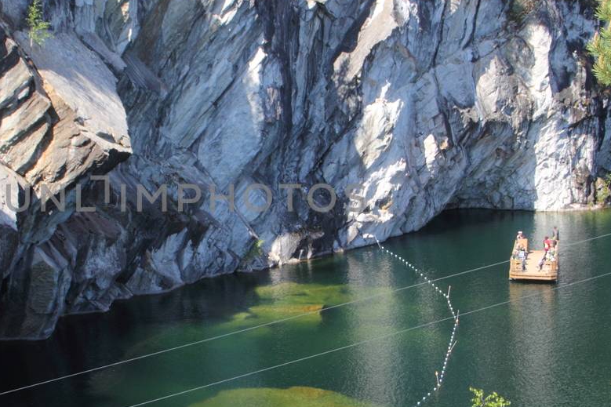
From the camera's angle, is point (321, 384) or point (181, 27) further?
point (181, 27)

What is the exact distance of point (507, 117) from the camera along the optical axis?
68.1m

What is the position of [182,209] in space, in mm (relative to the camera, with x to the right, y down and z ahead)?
(-6413, 330, 51608)

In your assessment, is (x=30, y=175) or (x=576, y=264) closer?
(x=30, y=175)

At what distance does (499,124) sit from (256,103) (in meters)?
20.8

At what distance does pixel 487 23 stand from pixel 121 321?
34.8 meters

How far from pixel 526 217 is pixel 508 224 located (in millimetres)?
2829

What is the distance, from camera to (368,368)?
40.4 m

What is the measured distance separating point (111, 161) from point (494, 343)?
17779 mm

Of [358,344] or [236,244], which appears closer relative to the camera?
[358,344]

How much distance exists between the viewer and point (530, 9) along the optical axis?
68971mm

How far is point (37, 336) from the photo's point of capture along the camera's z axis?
43.3 metres

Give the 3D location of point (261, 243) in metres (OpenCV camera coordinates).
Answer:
(-2.54, 2.29, 57.24)

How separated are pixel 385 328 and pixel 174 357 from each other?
32.2 feet

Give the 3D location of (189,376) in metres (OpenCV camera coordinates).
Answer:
(-4.63, 6.92, 39.58)

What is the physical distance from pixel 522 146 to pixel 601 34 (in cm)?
5468

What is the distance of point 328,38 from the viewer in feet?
197

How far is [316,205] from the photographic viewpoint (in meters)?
60.6

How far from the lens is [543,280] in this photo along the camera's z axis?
52.3m

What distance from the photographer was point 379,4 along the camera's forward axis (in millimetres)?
61229

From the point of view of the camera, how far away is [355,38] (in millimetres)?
61169
